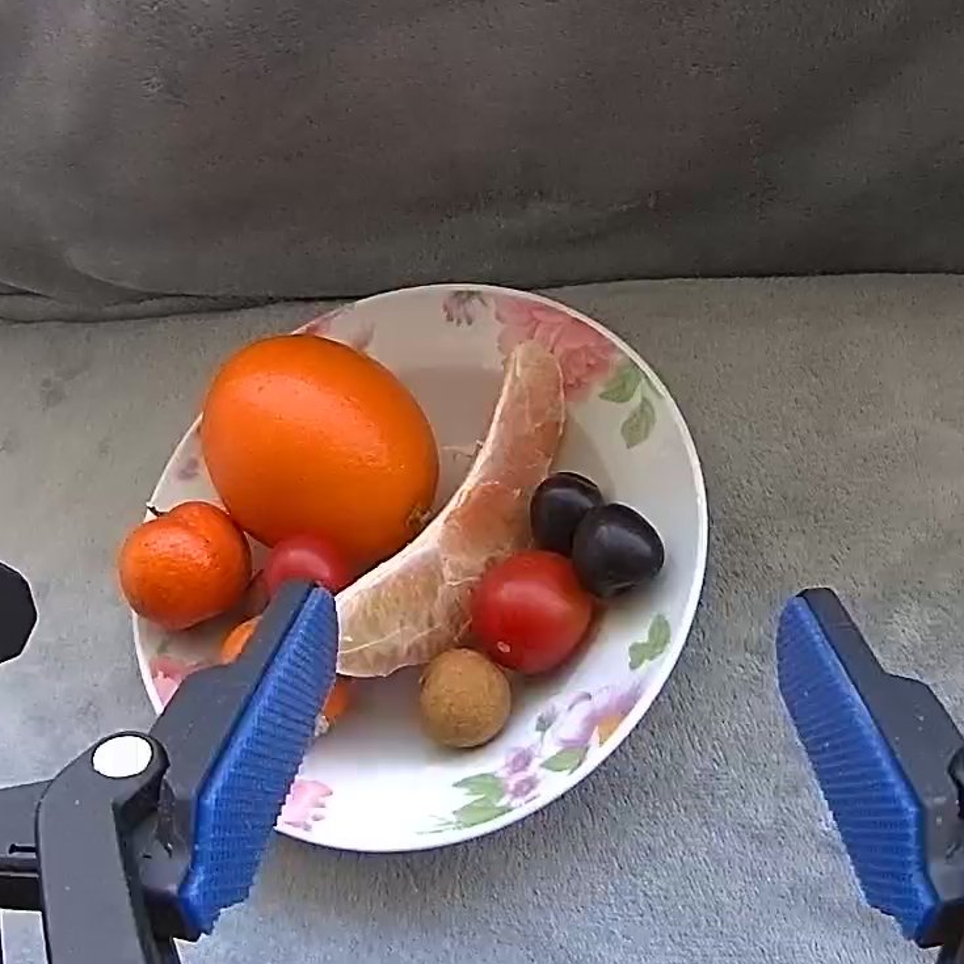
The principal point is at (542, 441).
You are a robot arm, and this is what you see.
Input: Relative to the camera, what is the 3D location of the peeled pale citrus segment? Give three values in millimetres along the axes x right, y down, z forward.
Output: [-37, 56, 204]
